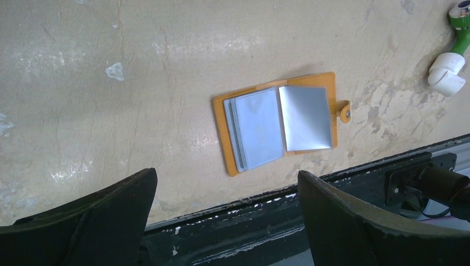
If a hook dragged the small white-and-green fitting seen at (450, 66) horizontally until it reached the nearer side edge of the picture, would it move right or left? right
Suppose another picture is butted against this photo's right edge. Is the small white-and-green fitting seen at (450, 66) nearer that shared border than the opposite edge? yes
